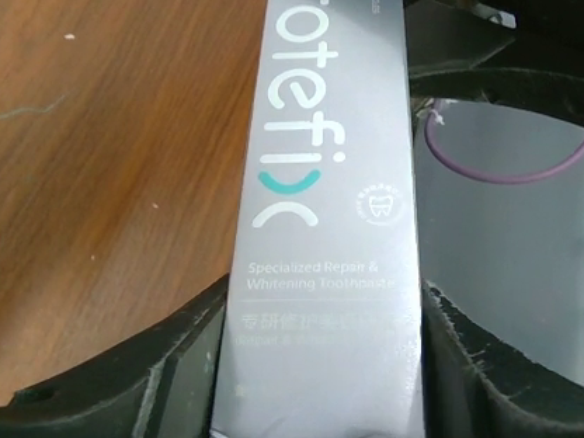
end effector advance needed to reach the dark grey toothpaste carton @ (322, 202) (mm): 5
